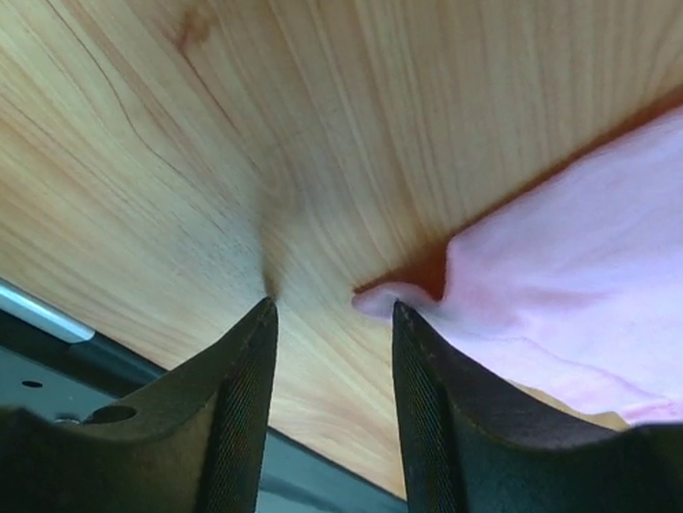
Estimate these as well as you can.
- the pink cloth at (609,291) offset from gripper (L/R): Right: 7.7 cm.
